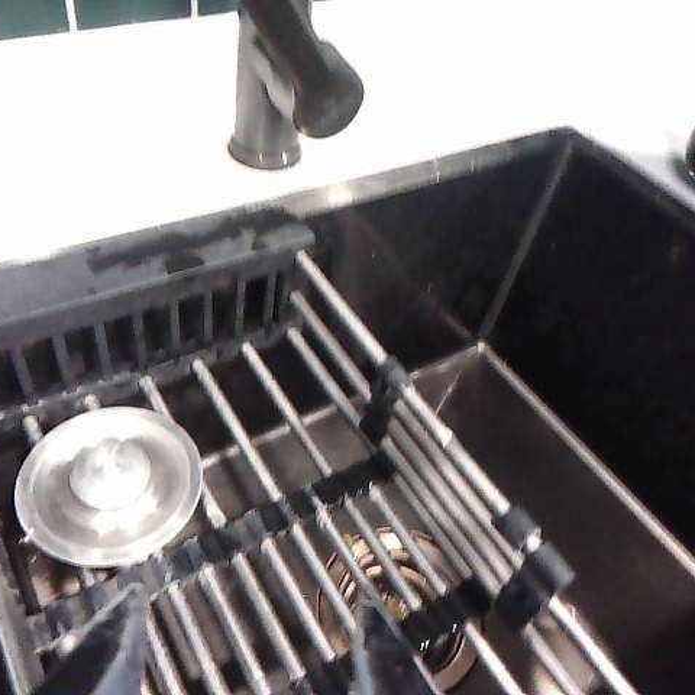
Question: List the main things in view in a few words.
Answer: sink, faucet, drying rack, round metal stopper, drain, countertop

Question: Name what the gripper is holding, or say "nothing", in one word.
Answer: nothing

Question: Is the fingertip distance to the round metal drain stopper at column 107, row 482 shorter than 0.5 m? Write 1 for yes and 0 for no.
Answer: 1

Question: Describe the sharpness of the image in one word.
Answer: blurry

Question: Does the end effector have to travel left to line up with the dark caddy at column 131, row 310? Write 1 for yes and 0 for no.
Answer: 1

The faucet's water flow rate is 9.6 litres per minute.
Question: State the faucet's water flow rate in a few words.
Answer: 9.6 litres per minute

